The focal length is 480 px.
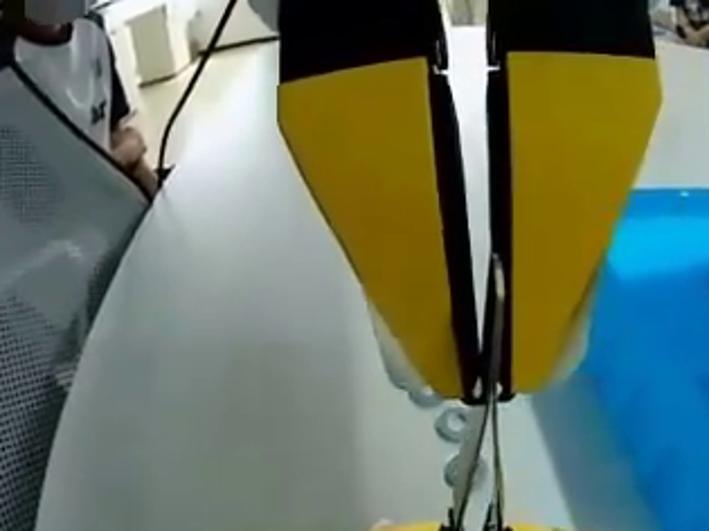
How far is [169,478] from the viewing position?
169 mm

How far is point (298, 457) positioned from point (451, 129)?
0.475ft

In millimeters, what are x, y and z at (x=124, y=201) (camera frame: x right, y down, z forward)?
(-178, -51, 333)

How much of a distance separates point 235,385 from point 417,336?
158mm

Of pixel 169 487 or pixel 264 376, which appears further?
pixel 264 376

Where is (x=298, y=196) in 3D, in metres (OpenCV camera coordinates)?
(-0.039, -0.046, 0.321)

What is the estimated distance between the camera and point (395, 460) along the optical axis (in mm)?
163

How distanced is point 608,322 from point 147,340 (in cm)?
21.7

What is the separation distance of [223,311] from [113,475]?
0.101 meters

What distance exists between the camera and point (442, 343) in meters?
0.063

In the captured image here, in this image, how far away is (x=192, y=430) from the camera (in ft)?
0.610

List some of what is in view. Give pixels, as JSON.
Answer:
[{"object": "tweezers", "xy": [471, 448]}]

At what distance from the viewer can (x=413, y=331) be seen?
0.063 metres

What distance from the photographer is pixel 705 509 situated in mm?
90

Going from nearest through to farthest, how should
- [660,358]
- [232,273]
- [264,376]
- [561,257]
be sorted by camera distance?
1. [561,257]
2. [660,358]
3. [264,376]
4. [232,273]

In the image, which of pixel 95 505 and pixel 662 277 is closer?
pixel 95 505

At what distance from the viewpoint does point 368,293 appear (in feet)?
0.208

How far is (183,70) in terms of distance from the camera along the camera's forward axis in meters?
4.021
